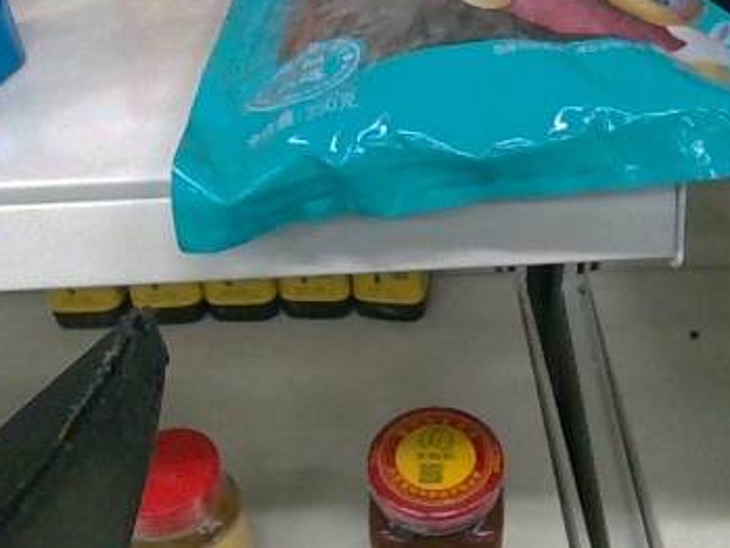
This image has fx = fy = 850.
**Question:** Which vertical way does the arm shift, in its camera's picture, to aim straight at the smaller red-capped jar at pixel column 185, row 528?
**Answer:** Looks like down.

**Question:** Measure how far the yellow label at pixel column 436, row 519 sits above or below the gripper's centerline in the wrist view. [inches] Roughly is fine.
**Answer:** Jog 11 inches down.

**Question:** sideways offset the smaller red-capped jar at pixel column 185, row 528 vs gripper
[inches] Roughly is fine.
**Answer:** Something like 5 inches left.

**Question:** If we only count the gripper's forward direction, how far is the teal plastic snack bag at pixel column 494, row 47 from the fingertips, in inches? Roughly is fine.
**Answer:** About 7 inches.

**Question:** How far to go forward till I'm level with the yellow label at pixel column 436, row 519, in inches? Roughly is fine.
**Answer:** 8 inches.

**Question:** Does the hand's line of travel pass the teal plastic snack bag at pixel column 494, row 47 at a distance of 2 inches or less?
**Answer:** Yes

